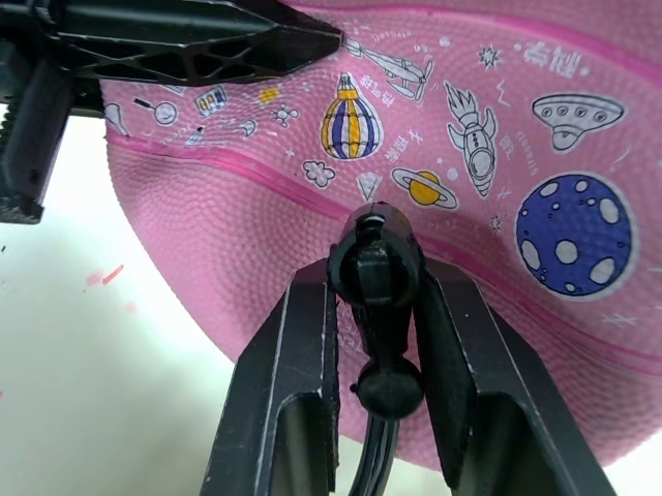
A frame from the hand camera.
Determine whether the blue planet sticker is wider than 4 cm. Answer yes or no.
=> No
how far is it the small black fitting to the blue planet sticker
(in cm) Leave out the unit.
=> 4.4
